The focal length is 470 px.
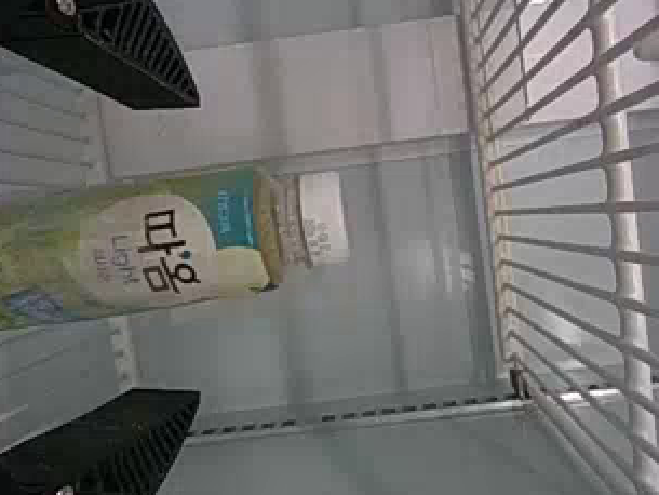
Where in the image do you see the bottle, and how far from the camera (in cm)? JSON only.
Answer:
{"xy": [124, 249], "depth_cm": 18.7}

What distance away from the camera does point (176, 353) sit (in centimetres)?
38.2

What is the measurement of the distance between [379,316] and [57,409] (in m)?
0.245

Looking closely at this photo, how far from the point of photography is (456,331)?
1.169ft

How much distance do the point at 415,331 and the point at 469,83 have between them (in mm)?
187

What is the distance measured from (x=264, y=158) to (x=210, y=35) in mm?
103

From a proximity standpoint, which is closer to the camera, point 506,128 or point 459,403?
point 506,128

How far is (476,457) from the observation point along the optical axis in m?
0.253

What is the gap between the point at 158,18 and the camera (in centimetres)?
15.9

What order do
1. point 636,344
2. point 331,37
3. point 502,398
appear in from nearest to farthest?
1. point 636,344
2. point 502,398
3. point 331,37

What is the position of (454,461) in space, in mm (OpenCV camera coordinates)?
(69, 118, 252)

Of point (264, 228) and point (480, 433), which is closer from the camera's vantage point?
point (264, 228)

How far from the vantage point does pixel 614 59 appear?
0.481 ft

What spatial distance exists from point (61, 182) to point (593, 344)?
408 millimetres

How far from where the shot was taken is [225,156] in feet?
1.141

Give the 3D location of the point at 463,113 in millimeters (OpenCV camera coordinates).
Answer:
(95, -95, 325)

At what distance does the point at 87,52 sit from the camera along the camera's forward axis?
139mm

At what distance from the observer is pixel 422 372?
1.183ft
